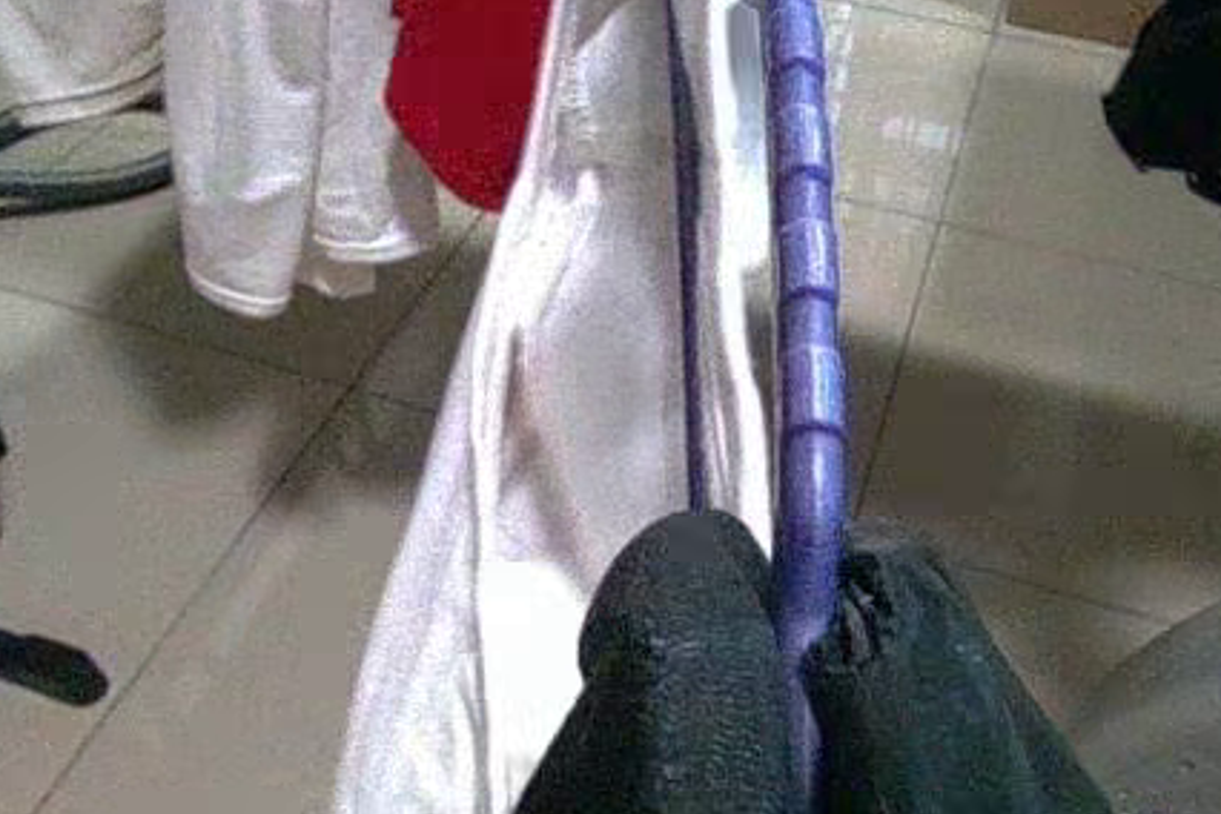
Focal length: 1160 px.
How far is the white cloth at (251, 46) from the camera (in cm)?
60.6
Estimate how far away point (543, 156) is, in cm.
18.1
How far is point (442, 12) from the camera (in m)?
0.555
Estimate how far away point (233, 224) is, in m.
0.663
